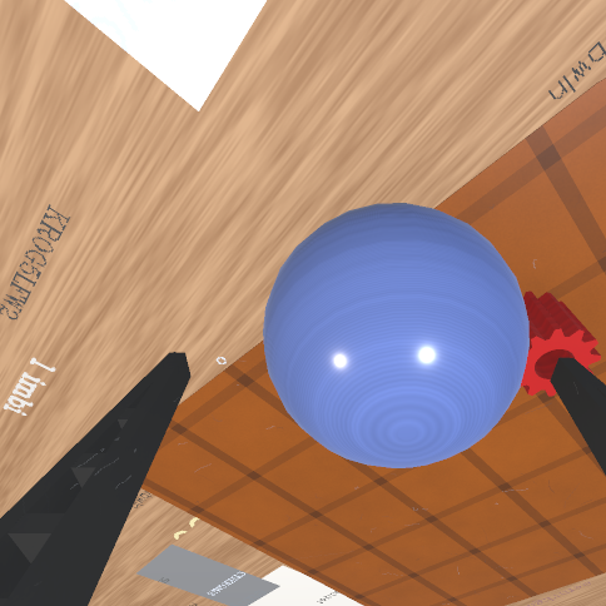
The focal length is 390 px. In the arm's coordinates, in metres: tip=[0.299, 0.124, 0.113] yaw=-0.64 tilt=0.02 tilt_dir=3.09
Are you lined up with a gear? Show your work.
Gear: at (551, 339)
Spot straight below the gripper: (368, 306)
Offset right in the image ≈ 0.058 m
Offset up in the image ≈ 0.003 m
Image right, in the arm's axes = (cos(yaw), sin(yaw)) = (cos(-0.64), sin(-0.64)) = (0.802, -0.597)
Image up, in the arm's axes = (-sin(yaw), cos(yaw)) = (0.597, 0.802)
Move = offset right × image right + offset up × image up = 0.058 × (0.802, -0.597) + 0.003 × (0.597, 0.802) = (0.048, -0.032) m
Goal = tip + move = (0.299, 0.124) + (0.048, -0.032) = (0.347, 0.092) m
Distance to move = √(0.048² + (-0.032)²) = 0.058 m
Lined up (within 0.02 m)? 0.058 ≥ 0.02, so no
